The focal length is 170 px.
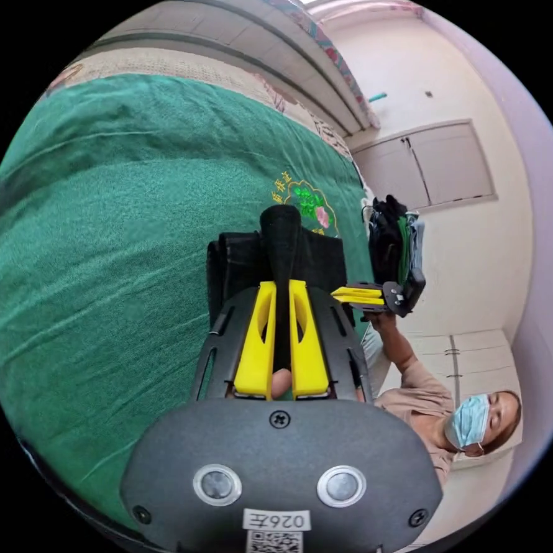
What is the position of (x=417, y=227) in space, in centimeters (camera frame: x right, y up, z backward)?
(86.6, 31.8, -84.0)

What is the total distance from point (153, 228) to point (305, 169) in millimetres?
513

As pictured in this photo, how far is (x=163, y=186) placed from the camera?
8.32 inches

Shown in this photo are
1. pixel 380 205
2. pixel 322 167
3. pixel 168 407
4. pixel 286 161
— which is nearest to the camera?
pixel 168 407

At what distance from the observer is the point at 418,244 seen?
86.8 centimetres

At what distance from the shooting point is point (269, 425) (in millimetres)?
43

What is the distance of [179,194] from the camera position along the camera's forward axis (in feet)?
0.752

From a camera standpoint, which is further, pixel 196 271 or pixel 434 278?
pixel 434 278

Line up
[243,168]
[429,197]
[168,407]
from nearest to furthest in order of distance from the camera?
1. [168,407]
2. [243,168]
3. [429,197]

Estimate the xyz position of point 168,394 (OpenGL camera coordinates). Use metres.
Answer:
(-0.144, -0.150, -0.170)

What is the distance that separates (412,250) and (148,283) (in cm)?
117.4

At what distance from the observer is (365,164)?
96.54 inches

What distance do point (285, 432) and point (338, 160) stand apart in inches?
43.07

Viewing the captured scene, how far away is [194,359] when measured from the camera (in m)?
0.209

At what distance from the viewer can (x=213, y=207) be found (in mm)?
269

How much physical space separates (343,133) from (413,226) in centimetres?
258.2

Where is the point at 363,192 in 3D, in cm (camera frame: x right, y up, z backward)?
(65.1, 64.1, -114.1)

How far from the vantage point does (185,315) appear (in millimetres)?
212

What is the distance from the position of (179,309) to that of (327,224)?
0.526 metres

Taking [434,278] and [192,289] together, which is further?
[434,278]

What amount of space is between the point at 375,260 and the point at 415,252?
27.0cm

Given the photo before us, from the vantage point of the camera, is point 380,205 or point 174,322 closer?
point 174,322

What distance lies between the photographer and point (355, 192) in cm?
98.2
